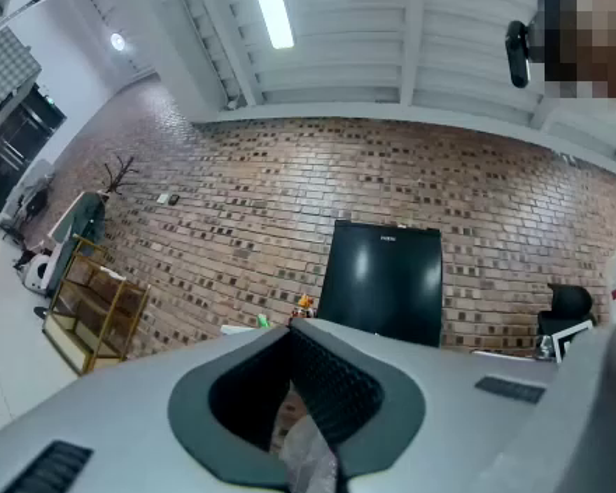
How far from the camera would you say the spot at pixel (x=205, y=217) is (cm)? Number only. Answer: 140.4
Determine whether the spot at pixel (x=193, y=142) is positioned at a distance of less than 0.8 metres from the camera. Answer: nope
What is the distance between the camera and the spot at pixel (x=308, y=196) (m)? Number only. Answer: 1.353
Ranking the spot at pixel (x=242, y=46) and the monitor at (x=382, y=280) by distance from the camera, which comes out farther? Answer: spot at pixel (x=242, y=46)
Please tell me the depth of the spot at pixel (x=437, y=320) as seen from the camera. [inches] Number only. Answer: 24.7
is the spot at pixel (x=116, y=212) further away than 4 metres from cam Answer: nope
